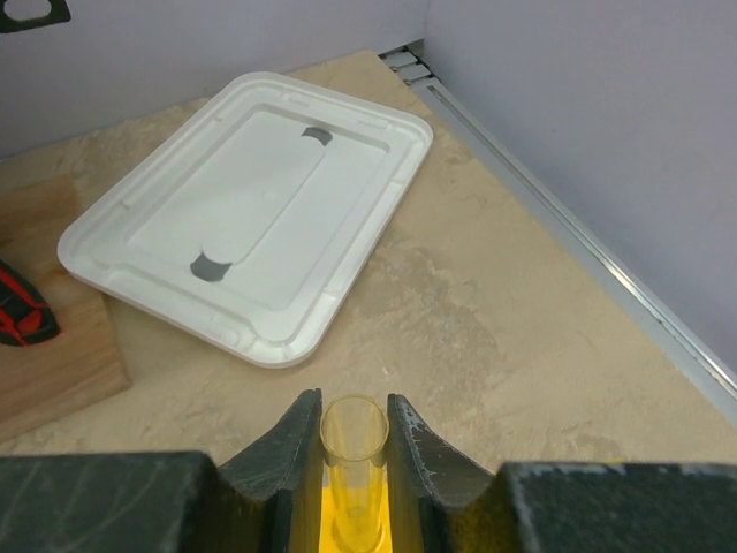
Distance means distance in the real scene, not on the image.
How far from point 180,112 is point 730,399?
557 mm

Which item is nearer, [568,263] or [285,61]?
[568,263]

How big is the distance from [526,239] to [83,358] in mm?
359

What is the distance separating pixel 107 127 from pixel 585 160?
1.531 feet

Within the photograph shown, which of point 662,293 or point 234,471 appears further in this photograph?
point 662,293

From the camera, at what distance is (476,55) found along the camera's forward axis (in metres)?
0.545

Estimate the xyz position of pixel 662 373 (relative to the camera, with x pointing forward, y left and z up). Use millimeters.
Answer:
(366, -217, -72)

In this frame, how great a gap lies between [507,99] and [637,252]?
206 millimetres

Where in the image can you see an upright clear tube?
[354,427]

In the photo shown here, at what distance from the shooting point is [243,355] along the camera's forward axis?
1.130 feet

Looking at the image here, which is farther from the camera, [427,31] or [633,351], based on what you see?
[427,31]

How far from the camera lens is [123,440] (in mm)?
325

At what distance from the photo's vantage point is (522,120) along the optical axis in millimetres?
519

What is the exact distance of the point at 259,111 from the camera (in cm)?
50.9

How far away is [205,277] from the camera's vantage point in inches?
15.21

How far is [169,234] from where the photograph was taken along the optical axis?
0.407 metres

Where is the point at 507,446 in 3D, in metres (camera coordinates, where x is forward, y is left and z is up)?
(0.332, -0.093, -0.113)

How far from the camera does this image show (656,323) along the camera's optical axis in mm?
415
